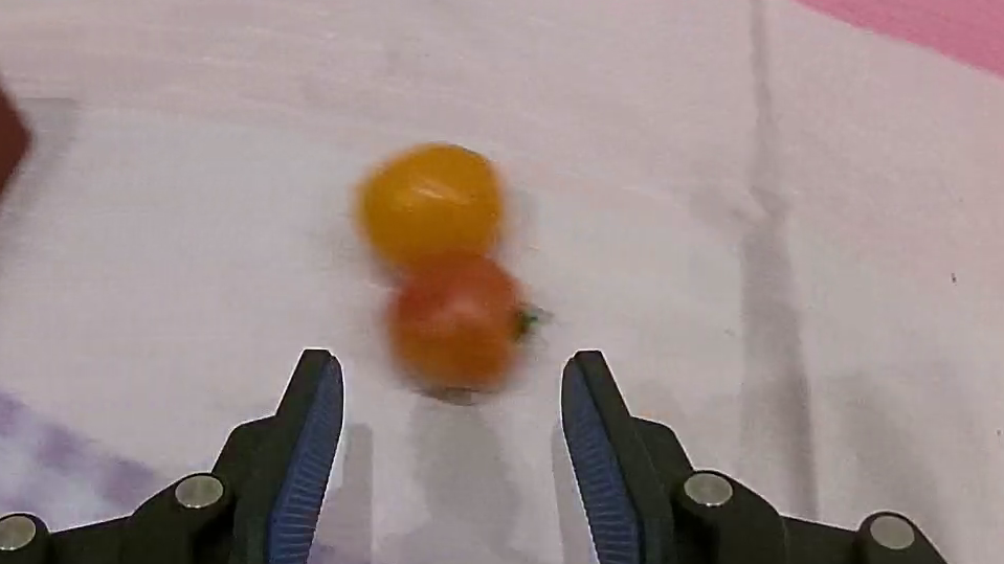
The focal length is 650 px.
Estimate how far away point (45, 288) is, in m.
0.178
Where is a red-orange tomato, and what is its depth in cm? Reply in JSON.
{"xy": [456, 314], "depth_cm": 14.0}
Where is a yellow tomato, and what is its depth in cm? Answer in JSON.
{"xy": [433, 201], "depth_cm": 15.7}
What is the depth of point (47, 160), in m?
0.213
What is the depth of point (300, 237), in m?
0.186
